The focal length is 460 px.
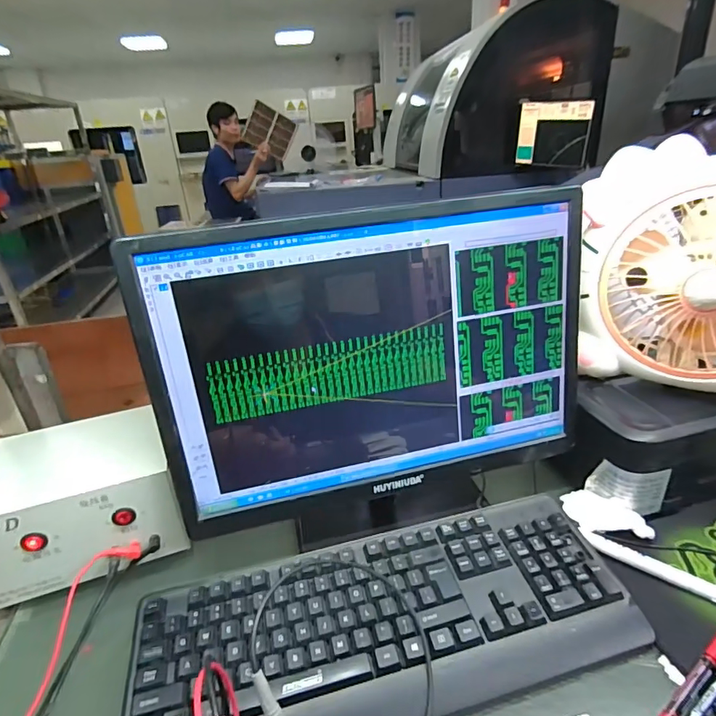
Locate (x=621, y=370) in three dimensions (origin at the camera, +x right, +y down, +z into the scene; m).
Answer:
(0.318, 0.015, 0.548)

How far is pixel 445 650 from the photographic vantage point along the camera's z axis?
384 millimetres

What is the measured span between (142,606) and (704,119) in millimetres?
2530

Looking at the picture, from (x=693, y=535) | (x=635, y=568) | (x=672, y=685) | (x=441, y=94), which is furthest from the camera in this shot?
(x=441, y=94)

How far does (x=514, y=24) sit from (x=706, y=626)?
2.69m

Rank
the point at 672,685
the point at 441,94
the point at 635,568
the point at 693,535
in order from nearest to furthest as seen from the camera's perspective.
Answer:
the point at 672,685, the point at 635,568, the point at 693,535, the point at 441,94

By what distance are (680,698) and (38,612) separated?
60.0 cm

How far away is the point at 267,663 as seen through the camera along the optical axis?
37.6cm

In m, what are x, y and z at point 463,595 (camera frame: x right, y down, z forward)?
(0.098, 0.220, 0.422)

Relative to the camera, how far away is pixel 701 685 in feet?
1.19

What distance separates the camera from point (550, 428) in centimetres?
53.1

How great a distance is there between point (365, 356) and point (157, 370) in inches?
7.59

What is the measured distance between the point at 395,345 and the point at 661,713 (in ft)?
1.19

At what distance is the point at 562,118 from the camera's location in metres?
2.14

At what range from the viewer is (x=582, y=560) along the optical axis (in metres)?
0.45

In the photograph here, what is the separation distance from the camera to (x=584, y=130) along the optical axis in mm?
2110

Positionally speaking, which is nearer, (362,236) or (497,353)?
(362,236)

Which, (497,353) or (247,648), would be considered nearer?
(247,648)

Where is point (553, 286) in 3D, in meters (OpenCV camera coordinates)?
(0.207, -0.076, 0.481)

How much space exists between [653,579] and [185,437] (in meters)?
0.48

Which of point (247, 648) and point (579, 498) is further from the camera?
point (579, 498)

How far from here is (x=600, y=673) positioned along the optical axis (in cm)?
38.1

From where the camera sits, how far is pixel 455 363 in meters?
0.48
